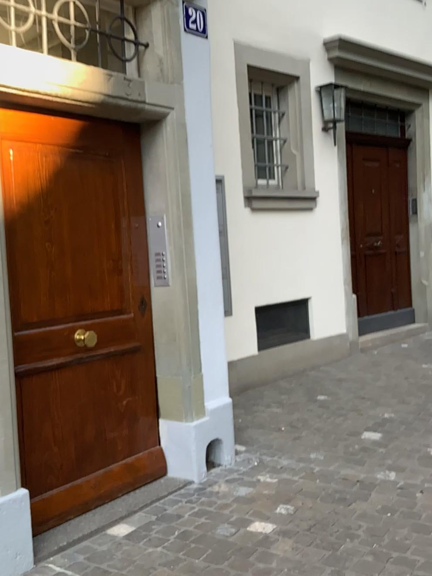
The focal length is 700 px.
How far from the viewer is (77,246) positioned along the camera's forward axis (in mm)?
3221

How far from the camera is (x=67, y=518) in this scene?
300 centimetres

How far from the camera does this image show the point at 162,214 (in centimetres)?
350

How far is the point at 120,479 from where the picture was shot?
3.34 m

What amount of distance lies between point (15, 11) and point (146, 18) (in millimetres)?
695

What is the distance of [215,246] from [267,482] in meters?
1.27

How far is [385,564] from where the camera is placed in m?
2.53

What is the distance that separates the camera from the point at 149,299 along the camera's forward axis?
354cm

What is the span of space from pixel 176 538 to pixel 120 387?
86cm

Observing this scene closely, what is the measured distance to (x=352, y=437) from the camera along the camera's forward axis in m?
3.86

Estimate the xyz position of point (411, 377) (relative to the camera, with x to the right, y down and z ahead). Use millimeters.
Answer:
(1363, 625, 4927)

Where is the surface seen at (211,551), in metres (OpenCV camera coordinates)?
(-0.02, 1.00, 2.69)

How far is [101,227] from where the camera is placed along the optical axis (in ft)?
10.9

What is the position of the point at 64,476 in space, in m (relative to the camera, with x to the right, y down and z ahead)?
(-0.67, 0.84, 3.13)

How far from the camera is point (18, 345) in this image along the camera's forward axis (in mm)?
2971

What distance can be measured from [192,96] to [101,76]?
0.57m
